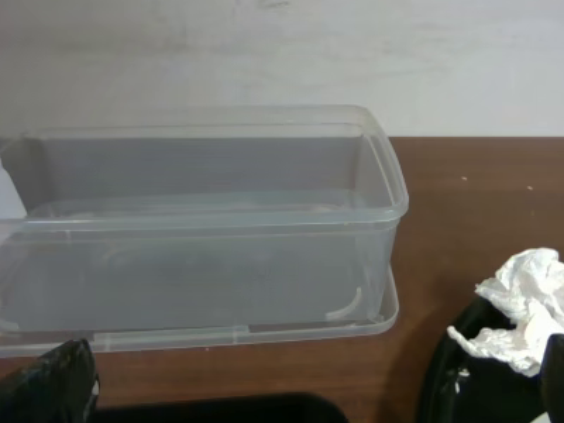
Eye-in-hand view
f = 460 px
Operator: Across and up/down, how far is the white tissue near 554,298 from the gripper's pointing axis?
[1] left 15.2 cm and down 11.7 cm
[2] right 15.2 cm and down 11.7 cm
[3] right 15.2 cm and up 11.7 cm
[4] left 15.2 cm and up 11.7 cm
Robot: 2
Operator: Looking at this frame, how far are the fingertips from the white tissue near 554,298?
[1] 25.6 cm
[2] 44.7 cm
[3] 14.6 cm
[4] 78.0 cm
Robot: 1
